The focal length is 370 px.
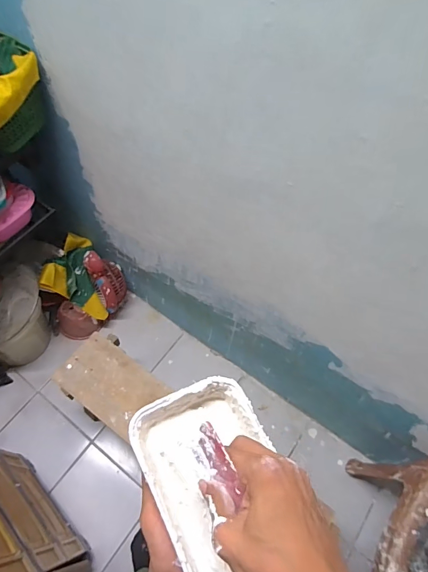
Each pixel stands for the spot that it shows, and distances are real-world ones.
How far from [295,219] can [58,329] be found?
1102 millimetres

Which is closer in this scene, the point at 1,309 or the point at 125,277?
the point at 1,309

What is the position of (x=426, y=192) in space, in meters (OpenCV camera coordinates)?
(0.307, -0.135, 0.587)

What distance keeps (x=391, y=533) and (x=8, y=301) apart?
1240 mm

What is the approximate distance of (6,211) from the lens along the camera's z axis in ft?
3.436

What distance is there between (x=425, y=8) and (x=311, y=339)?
735 millimetres

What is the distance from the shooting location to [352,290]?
822 millimetres

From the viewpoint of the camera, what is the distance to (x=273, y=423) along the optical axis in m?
1.324

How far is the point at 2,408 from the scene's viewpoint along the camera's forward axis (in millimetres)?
1305

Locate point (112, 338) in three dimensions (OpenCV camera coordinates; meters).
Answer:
(-0.338, 0.173, 1.180)

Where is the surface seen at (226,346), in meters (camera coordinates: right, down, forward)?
(0.038, 0.221, 1.355)

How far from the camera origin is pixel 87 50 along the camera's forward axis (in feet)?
2.511

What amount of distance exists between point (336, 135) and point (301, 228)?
21.2 centimetres

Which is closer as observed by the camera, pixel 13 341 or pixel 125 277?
pixel 13 341

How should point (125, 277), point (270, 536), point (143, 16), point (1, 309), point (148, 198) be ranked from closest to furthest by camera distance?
point (270, 536)
point (143, 16)
point (148, 198)
point (1, 309)
point (125, 277)

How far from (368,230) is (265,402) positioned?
897 mm

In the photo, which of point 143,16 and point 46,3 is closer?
point 143,16

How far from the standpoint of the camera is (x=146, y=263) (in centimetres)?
129.2

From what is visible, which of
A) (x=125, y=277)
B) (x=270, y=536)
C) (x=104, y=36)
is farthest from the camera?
(x=125, y=277)

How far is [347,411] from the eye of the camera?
3.956 ft

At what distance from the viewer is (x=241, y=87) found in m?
0.624

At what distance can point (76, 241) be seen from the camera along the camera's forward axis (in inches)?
54.23

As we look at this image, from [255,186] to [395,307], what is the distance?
1.209 ft
